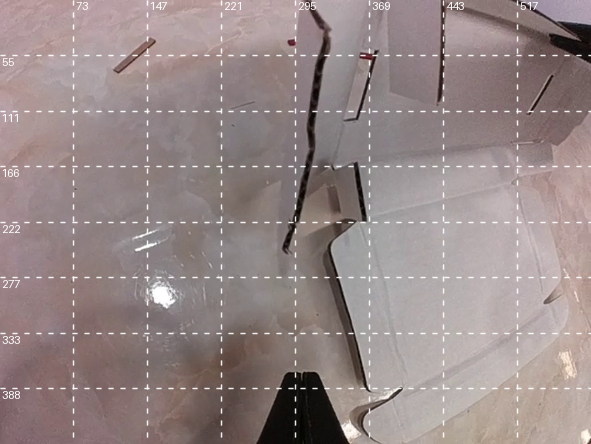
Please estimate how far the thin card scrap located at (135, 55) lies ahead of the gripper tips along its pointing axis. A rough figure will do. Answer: Approximately 11 centimeters.
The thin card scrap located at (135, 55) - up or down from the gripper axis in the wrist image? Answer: The gripper should go up.
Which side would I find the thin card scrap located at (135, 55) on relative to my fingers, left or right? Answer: Left, no doubt.
